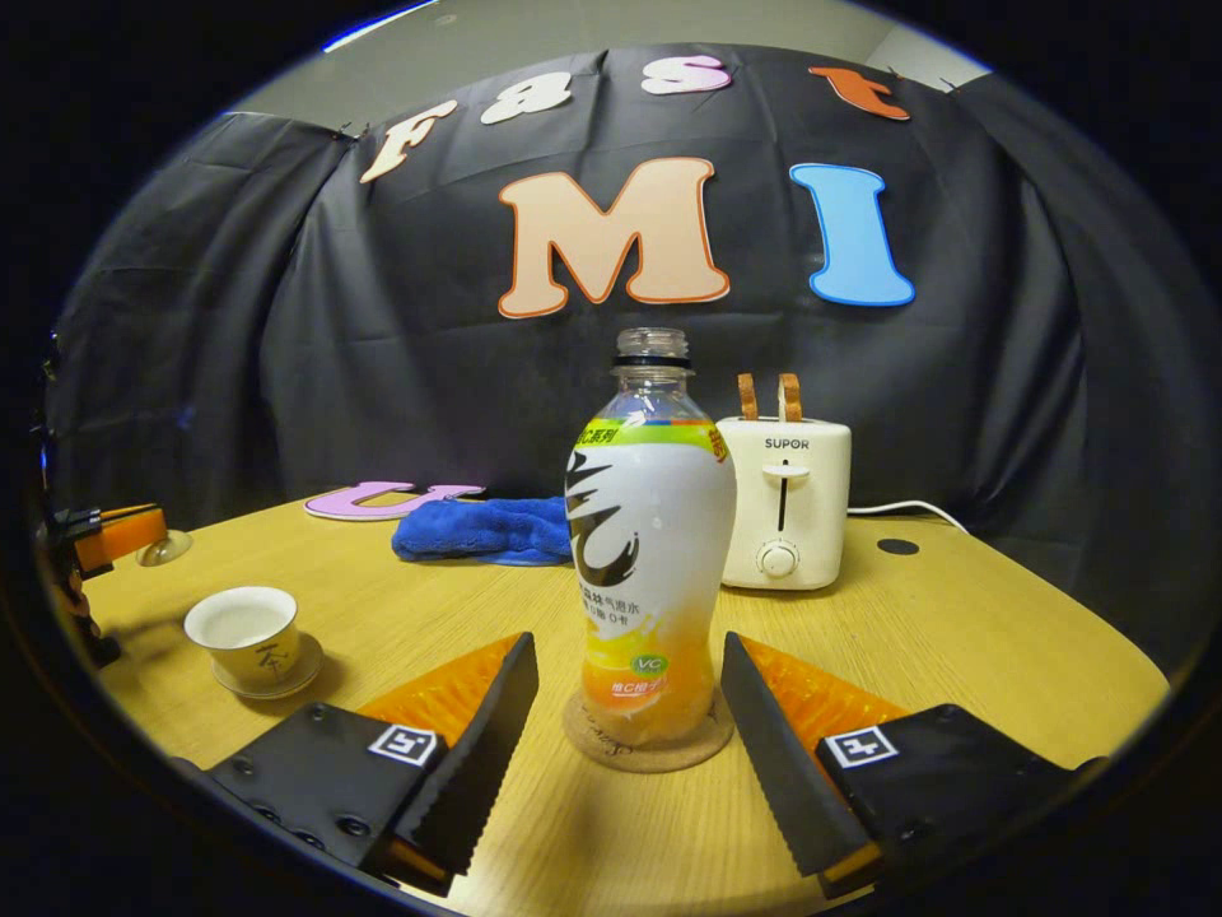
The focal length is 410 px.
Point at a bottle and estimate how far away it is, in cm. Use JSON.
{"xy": [648, 466], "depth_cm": 12.5}
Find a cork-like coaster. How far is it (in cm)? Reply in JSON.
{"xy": [666, 755], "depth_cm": 15.7}
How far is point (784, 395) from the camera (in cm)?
42.0
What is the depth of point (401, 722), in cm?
7.4
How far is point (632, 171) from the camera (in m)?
0.513
